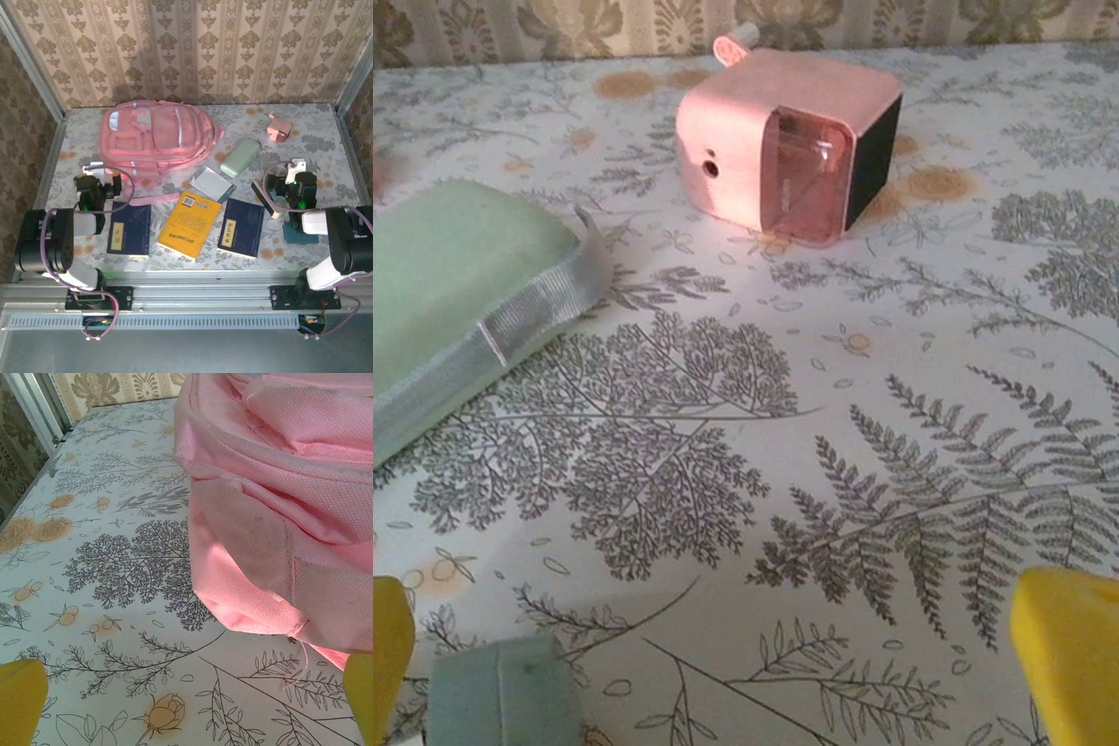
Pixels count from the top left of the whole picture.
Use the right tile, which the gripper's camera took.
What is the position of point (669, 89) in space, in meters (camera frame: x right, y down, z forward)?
(-0.047, -0.174, 0.368)

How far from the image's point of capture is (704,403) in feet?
0.69

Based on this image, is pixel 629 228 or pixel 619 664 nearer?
pixel 619 664

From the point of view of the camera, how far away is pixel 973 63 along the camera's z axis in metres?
0.39

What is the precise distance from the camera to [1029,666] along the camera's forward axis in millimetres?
94

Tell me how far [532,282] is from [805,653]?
13.9 centimetres

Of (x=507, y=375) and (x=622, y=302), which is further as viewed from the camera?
(x=622, y=302)

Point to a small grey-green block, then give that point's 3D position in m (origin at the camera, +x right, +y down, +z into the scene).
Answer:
(505, 691), at (-0.049, 0.065, 0.121)

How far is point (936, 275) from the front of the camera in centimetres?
25.5

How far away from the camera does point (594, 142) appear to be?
12.95 inches

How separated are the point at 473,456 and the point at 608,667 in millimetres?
85

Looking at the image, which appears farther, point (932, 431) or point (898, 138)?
point (898, 138)

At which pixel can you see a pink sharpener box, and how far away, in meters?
(788,143), 0.235 meters

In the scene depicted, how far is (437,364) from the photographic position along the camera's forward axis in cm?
18.0

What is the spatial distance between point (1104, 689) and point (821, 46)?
1.367ft

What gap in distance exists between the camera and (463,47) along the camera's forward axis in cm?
39.6

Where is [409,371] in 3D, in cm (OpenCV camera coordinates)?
(-10.1, 0.0, 17.4)

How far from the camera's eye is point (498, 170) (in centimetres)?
31.2

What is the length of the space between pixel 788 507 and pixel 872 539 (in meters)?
0.03
